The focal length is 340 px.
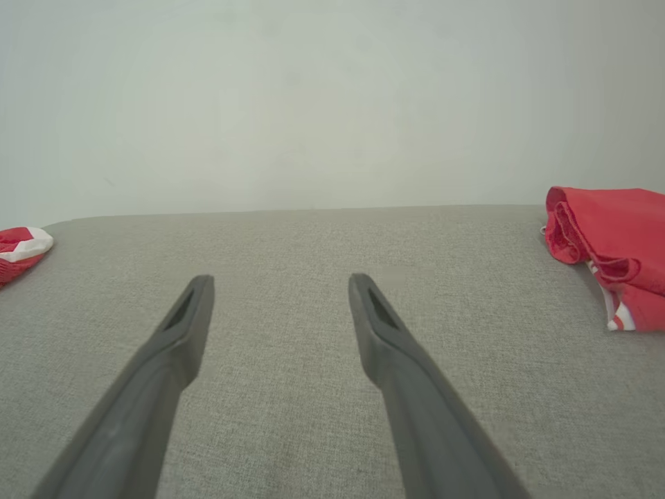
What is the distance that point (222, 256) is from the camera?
336mm

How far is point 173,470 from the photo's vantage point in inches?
6.63

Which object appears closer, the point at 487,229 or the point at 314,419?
the point at 314,419

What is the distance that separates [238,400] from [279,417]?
0.092ft

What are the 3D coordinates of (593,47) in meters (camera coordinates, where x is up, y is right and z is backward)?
(0.248, 0.321, -0.437)

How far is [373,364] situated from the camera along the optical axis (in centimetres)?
8.6

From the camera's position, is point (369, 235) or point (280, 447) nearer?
point (280, 447)

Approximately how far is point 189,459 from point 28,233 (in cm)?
45.3

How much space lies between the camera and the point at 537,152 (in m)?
0.511

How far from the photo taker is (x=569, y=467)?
0.161 m

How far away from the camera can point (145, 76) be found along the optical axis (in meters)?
0.543

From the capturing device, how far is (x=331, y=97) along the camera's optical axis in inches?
20.32

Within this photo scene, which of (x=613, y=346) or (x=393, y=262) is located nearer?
(x=613, y=346)

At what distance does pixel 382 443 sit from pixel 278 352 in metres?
0.085

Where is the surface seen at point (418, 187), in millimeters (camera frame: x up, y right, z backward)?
(100, 136, -565)

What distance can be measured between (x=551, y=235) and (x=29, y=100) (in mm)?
890

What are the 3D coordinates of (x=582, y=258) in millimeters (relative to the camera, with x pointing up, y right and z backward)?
(-6, 185, -271)

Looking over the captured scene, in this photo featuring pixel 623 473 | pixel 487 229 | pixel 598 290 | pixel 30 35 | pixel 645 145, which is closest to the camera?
pixel 623 473

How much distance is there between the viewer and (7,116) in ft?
2.047

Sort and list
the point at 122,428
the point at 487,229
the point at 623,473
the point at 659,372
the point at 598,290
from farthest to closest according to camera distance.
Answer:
the point at 487,229 → the point at 598,290 → the point at 659,372 → the point at 623,473 → the point at 122,428

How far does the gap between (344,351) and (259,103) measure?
1.486 feet

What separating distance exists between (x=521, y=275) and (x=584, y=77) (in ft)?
1.136

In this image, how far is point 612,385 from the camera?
0.192 meters
